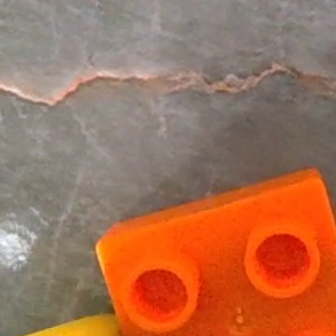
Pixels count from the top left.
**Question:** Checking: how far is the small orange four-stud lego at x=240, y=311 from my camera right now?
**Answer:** 8.4 cm

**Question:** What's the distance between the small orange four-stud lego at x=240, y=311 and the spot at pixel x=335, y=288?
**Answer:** 1.3 cm

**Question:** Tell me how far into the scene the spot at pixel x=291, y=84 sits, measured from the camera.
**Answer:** 9.0 cm

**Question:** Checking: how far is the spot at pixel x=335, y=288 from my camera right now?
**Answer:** 8.1 cm

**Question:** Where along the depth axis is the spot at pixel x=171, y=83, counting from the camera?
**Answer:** 9.2 cm

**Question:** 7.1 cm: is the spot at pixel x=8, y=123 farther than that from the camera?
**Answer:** yes

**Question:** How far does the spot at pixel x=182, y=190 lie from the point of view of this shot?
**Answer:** 9.5 cm

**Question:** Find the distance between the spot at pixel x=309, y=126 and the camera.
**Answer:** 9.0 cm

